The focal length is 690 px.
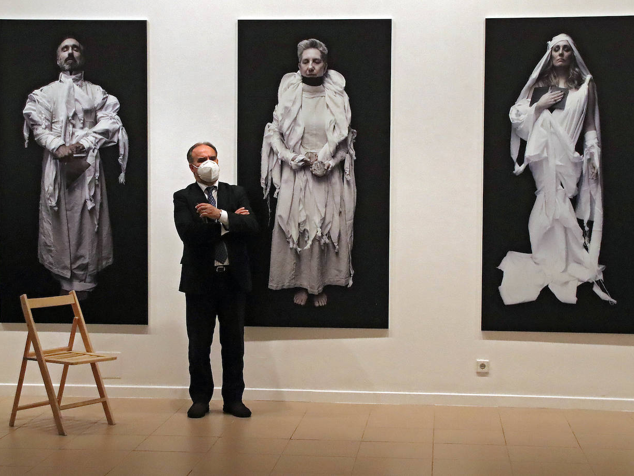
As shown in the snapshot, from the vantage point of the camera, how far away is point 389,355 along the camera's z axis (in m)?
4.60

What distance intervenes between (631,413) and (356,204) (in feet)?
7.22

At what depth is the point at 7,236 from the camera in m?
4.78

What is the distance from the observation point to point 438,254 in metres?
4.56

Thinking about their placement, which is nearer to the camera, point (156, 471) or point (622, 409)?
point (156, 471)

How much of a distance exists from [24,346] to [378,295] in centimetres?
247

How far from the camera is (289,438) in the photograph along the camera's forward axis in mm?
3880

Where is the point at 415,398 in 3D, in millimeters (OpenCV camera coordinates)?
(654, 1061, 4573)

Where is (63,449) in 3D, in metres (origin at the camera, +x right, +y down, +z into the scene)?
(-1.35, 1.13, 3.69)

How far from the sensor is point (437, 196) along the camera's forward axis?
4.54m

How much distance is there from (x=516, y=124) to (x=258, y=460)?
8.60ft

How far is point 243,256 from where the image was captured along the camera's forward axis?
4301 mm

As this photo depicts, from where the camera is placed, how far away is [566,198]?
4.43 metres

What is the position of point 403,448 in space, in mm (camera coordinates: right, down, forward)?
(465, 1128, 3700)

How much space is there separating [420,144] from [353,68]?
0.67m

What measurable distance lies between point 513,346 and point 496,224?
2.65ft

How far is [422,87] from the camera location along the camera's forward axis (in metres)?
4.52

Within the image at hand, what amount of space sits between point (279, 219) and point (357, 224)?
1.70 feet

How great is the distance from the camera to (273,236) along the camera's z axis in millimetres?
4608

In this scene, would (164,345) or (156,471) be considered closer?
(156,471)

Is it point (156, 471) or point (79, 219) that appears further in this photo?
point (79, 219)
